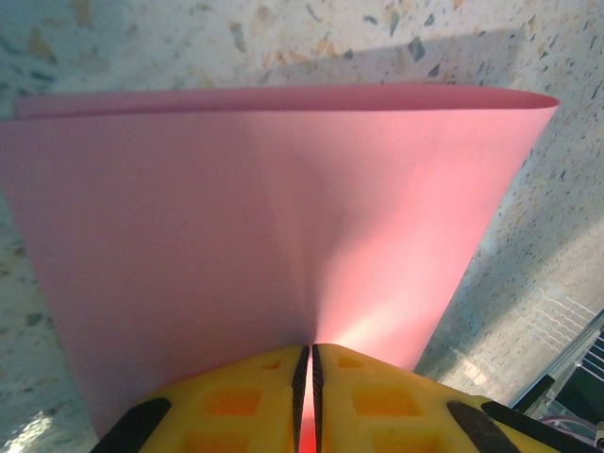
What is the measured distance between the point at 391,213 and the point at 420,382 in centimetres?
3.5

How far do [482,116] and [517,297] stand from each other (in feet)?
0.47

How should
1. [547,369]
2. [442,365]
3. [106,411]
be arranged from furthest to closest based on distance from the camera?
[547,369] → [442,365] → [106,411]

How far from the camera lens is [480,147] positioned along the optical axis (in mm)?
90

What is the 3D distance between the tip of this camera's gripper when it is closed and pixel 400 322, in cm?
3.7

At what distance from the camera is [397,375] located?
71mm

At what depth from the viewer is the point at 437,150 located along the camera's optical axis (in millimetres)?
80

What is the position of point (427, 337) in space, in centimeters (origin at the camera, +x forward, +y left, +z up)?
(13.8, -4.7, -4.2)

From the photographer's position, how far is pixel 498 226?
5.08 inches

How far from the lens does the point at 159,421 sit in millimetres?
56

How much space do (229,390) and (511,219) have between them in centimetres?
11.6

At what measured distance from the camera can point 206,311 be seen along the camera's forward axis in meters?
0.07

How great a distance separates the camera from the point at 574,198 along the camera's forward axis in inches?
6.56

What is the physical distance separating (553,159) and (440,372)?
0.10 metres

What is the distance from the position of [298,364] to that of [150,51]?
0.209ft

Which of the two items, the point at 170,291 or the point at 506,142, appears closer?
the point at 170,291

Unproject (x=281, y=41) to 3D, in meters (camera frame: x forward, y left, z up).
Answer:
(0.051, 0.003, 0.026)

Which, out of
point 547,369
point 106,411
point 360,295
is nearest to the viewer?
point 106,411

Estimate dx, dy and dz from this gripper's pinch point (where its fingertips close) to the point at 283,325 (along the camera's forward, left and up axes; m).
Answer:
(-0.013, 0.005, 0.013)

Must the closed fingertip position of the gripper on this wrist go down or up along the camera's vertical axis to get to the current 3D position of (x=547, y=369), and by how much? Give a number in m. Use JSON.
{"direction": "down", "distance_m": 0.133}

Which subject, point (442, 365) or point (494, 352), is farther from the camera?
point (494, 352)

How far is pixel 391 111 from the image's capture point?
2.63 inches

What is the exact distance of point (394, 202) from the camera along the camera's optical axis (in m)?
0.08

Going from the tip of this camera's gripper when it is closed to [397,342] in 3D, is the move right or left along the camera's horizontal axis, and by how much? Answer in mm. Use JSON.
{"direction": "right", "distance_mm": 31}

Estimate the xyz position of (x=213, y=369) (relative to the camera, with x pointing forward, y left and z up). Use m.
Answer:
(0.073, 0.018, -0.029)

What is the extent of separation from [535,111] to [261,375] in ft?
0.32

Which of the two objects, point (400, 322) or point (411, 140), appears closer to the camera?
point (411, 140)
